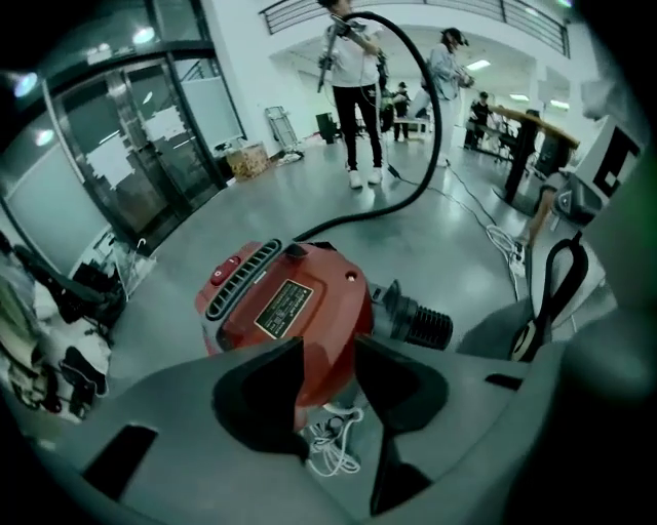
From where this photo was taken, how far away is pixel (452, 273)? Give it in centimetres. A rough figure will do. Roughly 60 cm
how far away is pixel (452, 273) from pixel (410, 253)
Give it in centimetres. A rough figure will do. Roughly 22 cm
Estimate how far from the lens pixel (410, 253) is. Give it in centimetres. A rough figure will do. Roughly 71 cm
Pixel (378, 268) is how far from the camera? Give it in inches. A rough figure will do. Roughly 27 in
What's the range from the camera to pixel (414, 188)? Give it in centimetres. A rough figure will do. Roughly 114 cm
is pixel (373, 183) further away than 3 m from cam No
